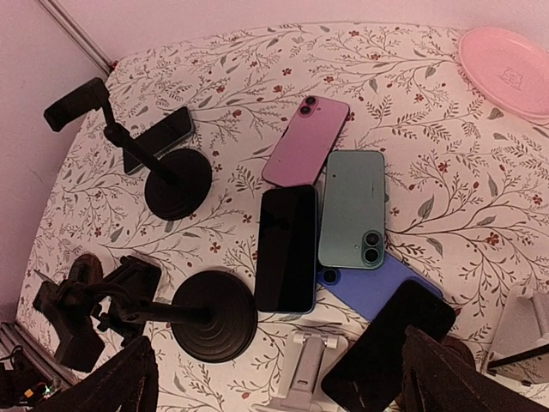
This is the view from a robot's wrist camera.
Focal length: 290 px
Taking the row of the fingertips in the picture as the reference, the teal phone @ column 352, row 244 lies above it.
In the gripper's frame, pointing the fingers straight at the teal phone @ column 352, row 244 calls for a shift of 0.080m to the right and 0.078m down.
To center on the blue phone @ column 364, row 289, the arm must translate right.
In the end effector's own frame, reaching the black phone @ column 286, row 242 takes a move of 0.012m to the right, 0.088m down and 0.211m forward.
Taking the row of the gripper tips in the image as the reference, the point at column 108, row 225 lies above it.
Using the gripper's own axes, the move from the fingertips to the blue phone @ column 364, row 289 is 0.092m to the right, 0.115m down and 0.159m forward.
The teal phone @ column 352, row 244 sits 0.220m from the gripper's fingertips.
